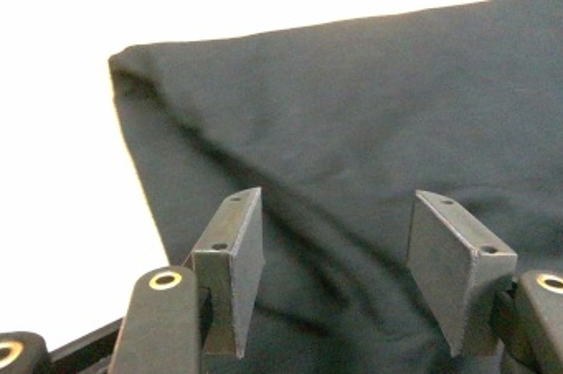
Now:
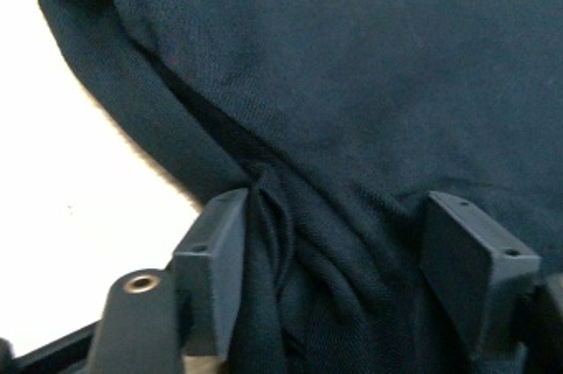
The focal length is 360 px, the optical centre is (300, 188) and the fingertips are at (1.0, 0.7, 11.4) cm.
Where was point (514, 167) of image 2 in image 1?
[499, 164]
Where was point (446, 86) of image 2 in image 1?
[428, 111]
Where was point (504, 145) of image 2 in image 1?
[487, 149]
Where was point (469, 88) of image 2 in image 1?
[449, 109]
